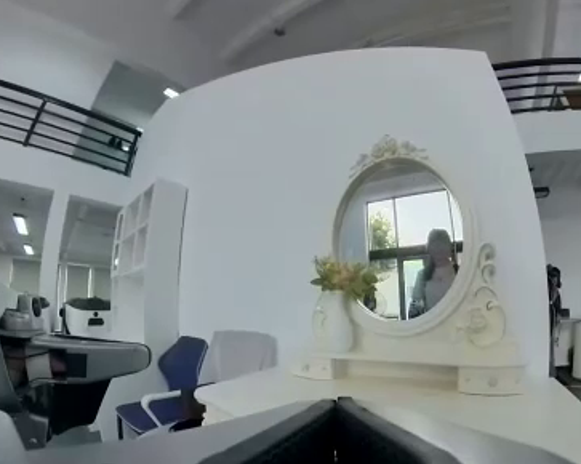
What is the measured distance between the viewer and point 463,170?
66.7cm

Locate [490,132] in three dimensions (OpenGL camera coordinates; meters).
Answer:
(0.639, 0.371, -0.638)

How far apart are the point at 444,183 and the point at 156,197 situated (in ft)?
5.736

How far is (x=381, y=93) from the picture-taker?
96.3 cm

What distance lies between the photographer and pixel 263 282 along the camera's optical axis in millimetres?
1107

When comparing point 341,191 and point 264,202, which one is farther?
point 264,202

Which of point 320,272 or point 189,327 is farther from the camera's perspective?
point 189,327

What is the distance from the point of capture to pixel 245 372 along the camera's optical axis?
0.990m

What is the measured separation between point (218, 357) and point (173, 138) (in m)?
2.239

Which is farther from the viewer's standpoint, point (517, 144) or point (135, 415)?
point (135, 415)

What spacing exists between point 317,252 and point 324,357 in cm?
41.5

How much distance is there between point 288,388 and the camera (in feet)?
2.012

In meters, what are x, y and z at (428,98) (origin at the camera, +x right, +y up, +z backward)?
(0.502, 0.543, -0.817)

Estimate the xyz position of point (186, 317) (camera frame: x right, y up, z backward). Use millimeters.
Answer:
(-690, -527, -1487)

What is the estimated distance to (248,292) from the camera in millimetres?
1155

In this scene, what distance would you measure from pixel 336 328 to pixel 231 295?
2.308ft

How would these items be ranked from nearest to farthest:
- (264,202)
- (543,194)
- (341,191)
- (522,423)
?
(522,423) → (341,191) → (264,202) → (543,194)

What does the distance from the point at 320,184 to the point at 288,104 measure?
61.8 cm

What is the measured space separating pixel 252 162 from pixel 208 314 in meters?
0.889

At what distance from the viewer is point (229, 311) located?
1.224m

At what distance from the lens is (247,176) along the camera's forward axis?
1.386 m

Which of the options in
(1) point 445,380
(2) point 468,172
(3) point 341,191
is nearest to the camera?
(1) point 445,380

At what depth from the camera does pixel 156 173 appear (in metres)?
2.528
